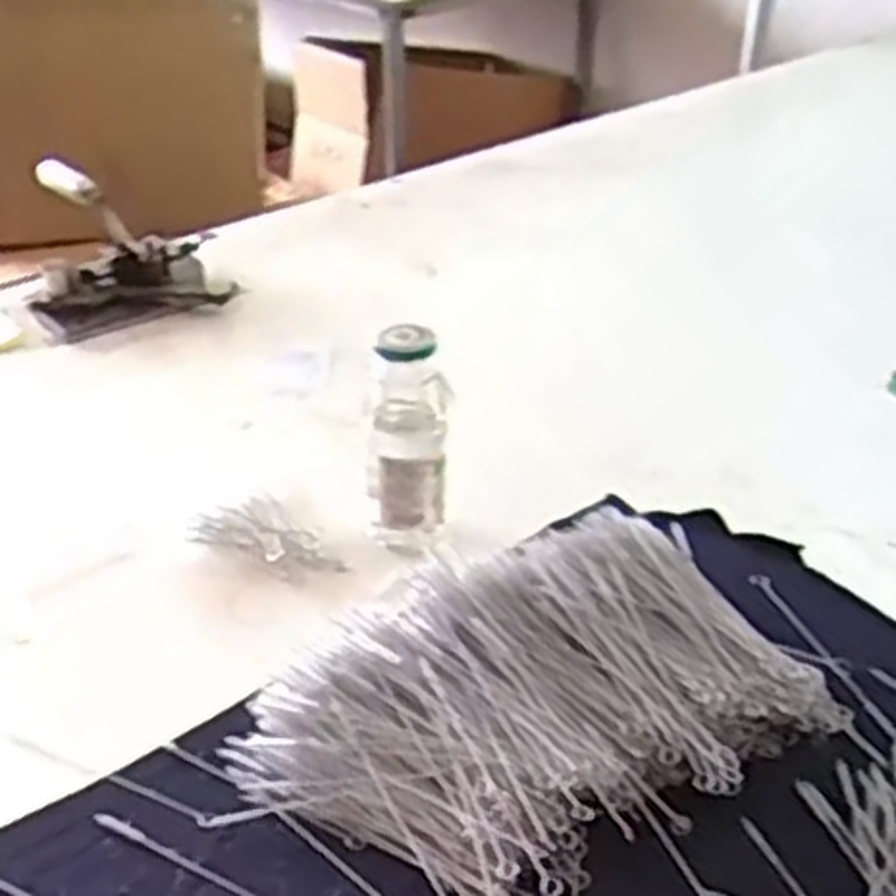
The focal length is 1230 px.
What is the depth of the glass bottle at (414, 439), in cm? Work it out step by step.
Edges: (415, 324), (405, 552)
True size ≈ 16.6 cm
Apparent size = √((415 - 405)² + (552 - 324)²) = 228 px
Depth = focal length · true size / apparent size = 1230 · 16.6 / 228 = 89.6 cm
